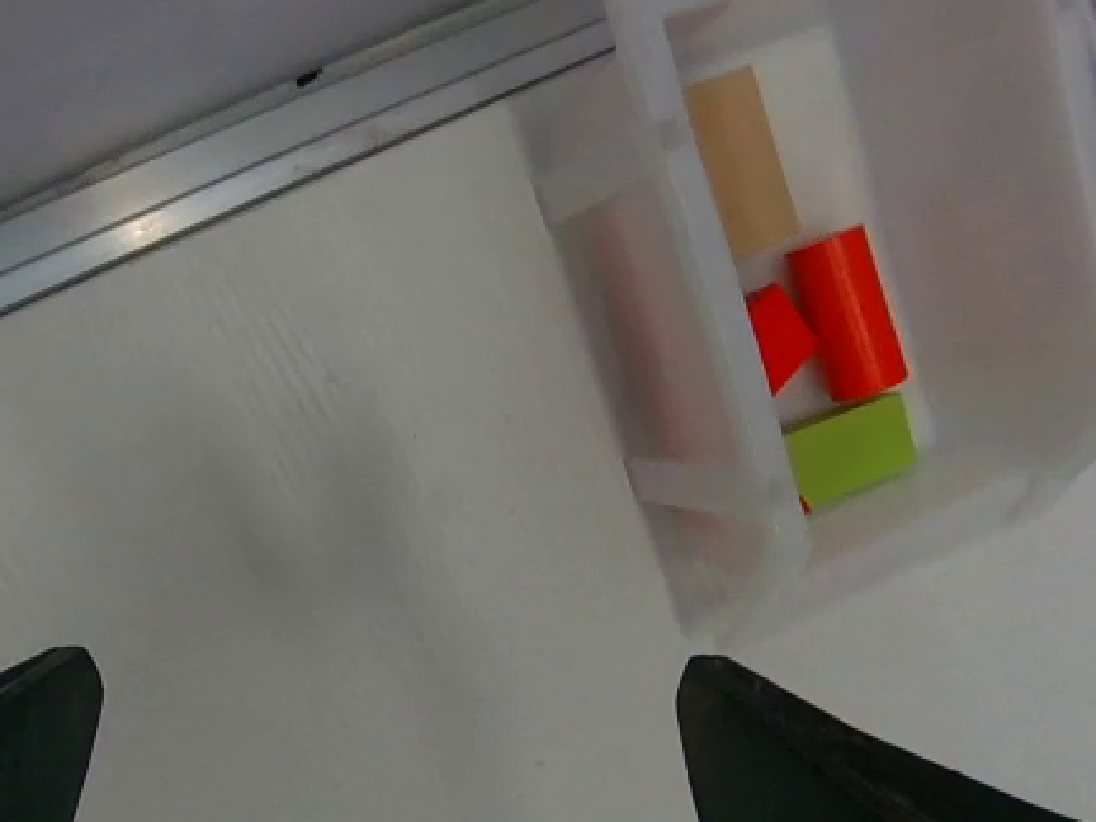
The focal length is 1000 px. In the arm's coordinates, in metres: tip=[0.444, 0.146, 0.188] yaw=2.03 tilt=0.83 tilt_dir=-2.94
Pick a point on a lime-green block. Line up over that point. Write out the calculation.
Lime-green block: pixel (858, 445)
Going straight down, the gripper lands at: (268, 569)
Gap right in the image: about 0.203 m
Gap up in the image: about 0.040 m
Image right, in the arm's axes = (cos(yaw), sin(yaw)) = (cos(2.03), sin(2.03)) = (-0.443, 0.896)
Image up, in the arm's axes = (-sin(yaw), cos(yaw)) = (-0.896, -0.443)
Move = gap right * image right + gap up * image up = 0.203 * (-0.443, 0.896) + 0.040 * (-0.896, -0.443) = (-0.126, 0.164) m
Goal = tip + move = (0.444, 0.146) + (-0.126, 0.164) = (0.318, 0.310) m
Length of the move = sqrt((-0.126)^2 + 0.164^2) = 0.207 m
Lined up already (within 0.02 m)? 0.207 >= 0.02, so no
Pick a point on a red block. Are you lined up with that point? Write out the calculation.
Red block: pixel (785, 341)
Going straight down, the gripper lands at: (268, 569)
Gap right in the image: about 0.175 m
Gap up in the image: about 0.075 m
Image right, in the arm's axes = (cos(yaw), sin(yaw)) = (cos(2.03), sin(2.03)) = (-0.443, 0.896)
Image up, in the arm's axes = (-sin(yaw), cos(yaw)) = (-0.896, -0.443)
Move = gap right * image right + gap up * image up = 0.175 * (-0.443, 0.896) + 0.075 * (-0.896, -0.443) = (-0.145, 0.124) m
Goal = tip + move = (0.444, 0.146) + (-0.145, 0.124) = (0.299, 0.270) m
Length of the move = sqrt((-0.145)^2 + 0.124^2) = 0.191 m
Lined up (within 0.02 m)? 0.191 >= 0.02, so no
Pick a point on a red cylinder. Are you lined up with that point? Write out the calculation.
Red cylinder: pixel (835, 277)
Going straight down, the gripper lands at: (268, 569)
Gap right in the image: about 0.191 m
Gap up in the image: about 0.097 m
Image right, in the arm's axes = (cos(yaw), sin(yaw)) = (cos(2.03), sin(2.03)) = (-0.443, 0.896)
Image up, in the arm's axes = (-sin(yaw), cos(yaw)) = (-0.896, -0.443)
Move = gap right * image right + gap up * image up = 0.191 * (-0.443, 0.896) + 0.097 * (-0.896, -0.443) = (-0.172, 0.128) m
Goal = tip + move = (0.444, 0.146) + (-0.172, 0.128) = (0.272, 0.274) m
Length of the move = sqrt((-0.172)^2 + 0.128^2) = 0.214 m
Lined up (within 0.02 m)? 0.214 >= 0.02, so no
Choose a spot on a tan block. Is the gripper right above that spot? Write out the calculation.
Tan block: pixel (729, 120)
Going straight down, the gripper lands at: (268, 569)
Gap right in the image: about 0.152 m
Gap up in the image: about 0.147 m
Image right, in the arm's axes = (cos(yaw), sin(yaw)) = (cos(2.03), sin(2.03)) = (-0.443, 0.896)
Image up, in the arm's axes = (-sin(yaw), cos(yaw)) = (-0.896, -0.443)
Move = gap right * image right + gap up * image up = 0.152 * (-0.443, 0.896) + 0.147 * (-0.896, -0.443) = (-0.199, 0.071) m
Goal = tip + move = (0.444, 0.146) + (-0.199, 0.071) = (0.245, 0.217) m
Length of the move = sqrt((-0.199)^2 + 0.071^2) = 0.211 m
Lined up (within 0.02 m)? 0.211 >= 0.02, so no
